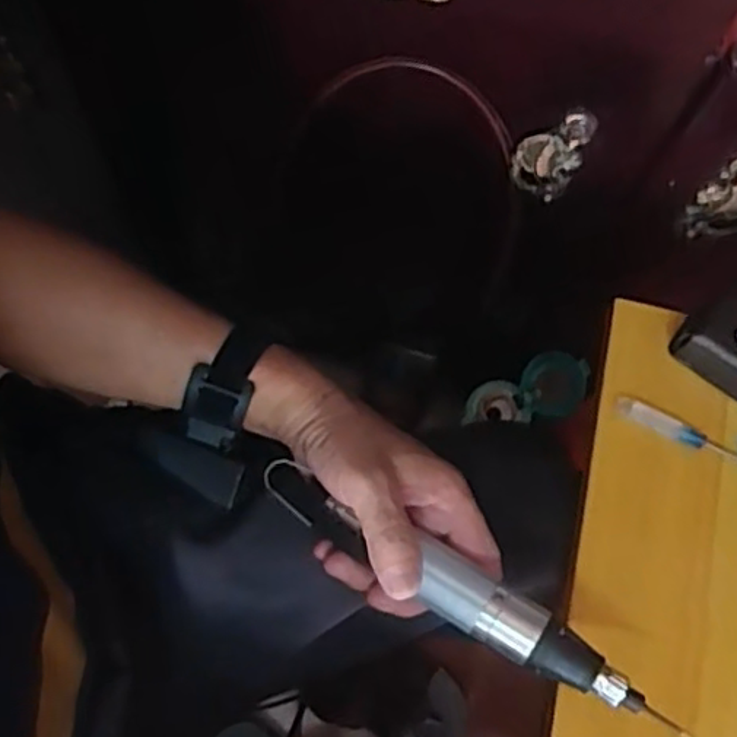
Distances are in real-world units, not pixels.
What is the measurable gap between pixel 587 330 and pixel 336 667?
445 millimetres

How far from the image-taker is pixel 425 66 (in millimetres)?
488

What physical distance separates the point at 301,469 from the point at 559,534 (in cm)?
16.4

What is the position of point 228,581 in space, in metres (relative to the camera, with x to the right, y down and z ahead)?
(-0.087, 0.131, 0.499)

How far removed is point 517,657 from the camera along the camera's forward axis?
16.43 inches

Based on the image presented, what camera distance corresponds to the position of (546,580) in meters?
0.509

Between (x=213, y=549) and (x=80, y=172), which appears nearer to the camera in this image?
(x=213, y=549)

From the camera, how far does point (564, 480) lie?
517 millimetres

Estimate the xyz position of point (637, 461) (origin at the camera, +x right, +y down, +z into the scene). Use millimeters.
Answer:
(156, 55, 501)

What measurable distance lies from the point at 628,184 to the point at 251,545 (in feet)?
1.083

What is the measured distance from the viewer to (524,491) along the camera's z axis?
1.702 feet

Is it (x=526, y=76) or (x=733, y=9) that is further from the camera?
(x=526, y=76)

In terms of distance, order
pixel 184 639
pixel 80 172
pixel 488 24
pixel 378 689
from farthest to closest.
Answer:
pixel 378 689
pixel 80 172
pixel 184 639
pixel 488 24

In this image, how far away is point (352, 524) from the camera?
44.7 centimetres

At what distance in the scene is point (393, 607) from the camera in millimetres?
450

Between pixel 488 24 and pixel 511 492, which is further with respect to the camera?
pixel 511 492

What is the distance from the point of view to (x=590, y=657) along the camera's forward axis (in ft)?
1.365

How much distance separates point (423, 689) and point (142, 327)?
1.987 feet

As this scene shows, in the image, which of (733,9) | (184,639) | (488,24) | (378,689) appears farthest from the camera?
(378,689)

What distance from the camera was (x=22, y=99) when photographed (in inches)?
20.12

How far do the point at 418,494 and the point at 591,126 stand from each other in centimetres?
24.2

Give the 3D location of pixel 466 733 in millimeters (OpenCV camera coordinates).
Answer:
(102, 391, 895)

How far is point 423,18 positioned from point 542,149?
12.4cm
